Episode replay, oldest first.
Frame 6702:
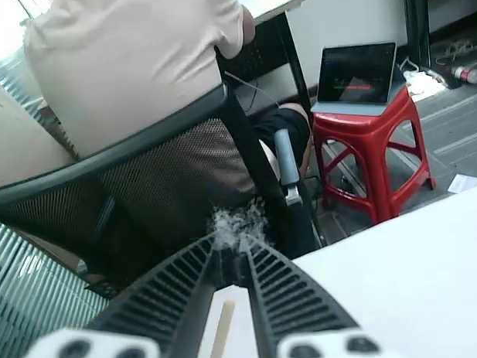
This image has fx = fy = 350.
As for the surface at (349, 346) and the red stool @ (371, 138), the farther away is the red stool @ (371, 138).
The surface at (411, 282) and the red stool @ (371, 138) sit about 64.9 centimetres from each other.
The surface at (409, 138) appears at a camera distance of 138.3 centimetres.
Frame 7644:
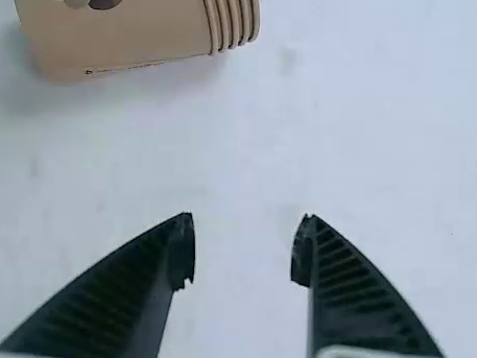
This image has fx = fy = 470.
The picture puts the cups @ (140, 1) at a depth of 20.5 centimetres.
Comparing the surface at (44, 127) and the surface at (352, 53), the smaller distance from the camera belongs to the surface at (44, 127).
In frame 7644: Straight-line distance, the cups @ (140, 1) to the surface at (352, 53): 14.9 centimetres.
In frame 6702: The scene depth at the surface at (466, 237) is 35.7 centimetres.
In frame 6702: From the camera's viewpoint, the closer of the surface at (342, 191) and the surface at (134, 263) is the surface at (134, 263).
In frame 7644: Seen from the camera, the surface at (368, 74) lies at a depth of 30.2 centimetres.
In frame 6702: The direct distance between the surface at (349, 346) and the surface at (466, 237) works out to 34.8 centimetres.
